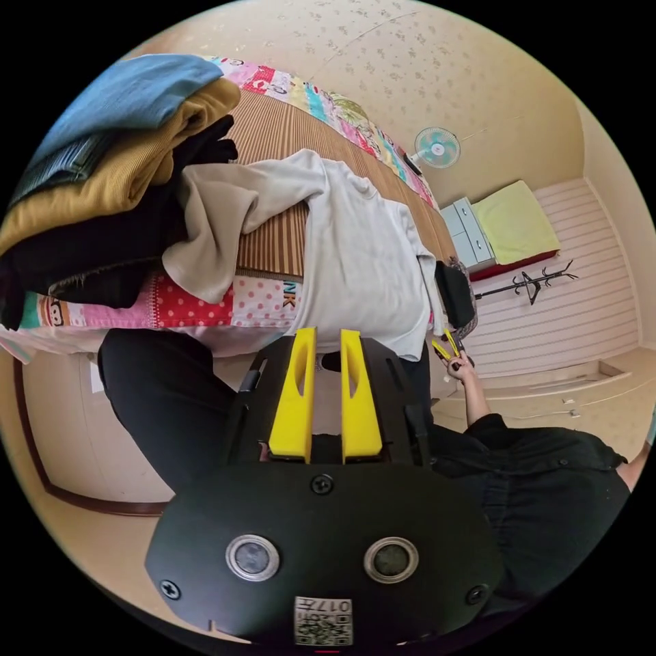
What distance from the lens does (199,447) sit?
0.601 feet

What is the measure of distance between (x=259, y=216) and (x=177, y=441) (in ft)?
1.23

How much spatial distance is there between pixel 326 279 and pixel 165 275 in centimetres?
29.1

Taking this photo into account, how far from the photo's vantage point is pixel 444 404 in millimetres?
1851

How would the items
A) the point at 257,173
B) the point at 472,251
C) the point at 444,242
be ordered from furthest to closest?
the point at 472,251 → the point at 444,242 → the point at 257,173

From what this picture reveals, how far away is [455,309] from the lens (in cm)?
84.8

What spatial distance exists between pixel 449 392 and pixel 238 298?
2920 millimetres

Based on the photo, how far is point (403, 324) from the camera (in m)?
0.57

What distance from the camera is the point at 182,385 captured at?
0.706 feet

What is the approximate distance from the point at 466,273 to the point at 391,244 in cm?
86.4

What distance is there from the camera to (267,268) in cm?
31.0

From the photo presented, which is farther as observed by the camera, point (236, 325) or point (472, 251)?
point (472, 251)

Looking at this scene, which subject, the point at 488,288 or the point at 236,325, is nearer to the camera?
the point at 236,325

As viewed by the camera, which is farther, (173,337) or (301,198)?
(301,198)

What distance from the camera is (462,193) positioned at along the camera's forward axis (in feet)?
5.82

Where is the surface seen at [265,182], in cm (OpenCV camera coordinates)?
(-13.2, -31.5, 30.8)

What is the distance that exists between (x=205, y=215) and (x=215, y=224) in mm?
22

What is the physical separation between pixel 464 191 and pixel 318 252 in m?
2.86

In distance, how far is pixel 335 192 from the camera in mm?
424

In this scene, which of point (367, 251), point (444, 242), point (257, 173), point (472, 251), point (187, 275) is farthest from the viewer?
point (472, 251)

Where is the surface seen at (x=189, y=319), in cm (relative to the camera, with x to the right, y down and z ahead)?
(-21.4, -2.5, 24.8)

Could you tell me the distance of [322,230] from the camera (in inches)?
15.28

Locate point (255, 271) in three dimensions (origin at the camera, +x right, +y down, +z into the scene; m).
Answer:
(-0.123, -0.107, 0.297)
